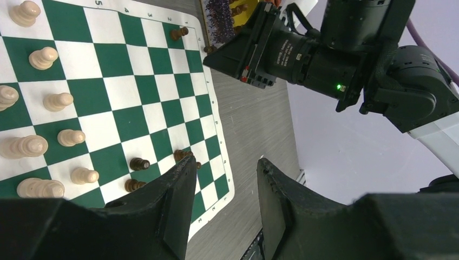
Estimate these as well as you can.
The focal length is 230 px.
If the end effector travels 0.6 m straight along where it's pointed, does it stop short of the dark brown pawn at pixel (x=179, y=32)? Return JSON. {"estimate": false}
Is the board at pixel (x=132, y=74) on the gripper's right or left side? Return JSON. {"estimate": "left"}
If we only count the gripper's forward direction, how far is the board at pixel (x=132, y=74) from the fingertips, in m? Return JSON. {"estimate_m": 0.156}
Does the extended centerline of the gripper come within 0.03 m of the dark brown pawn at pixel (x=179, y=32)? Return JSON. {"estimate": false}
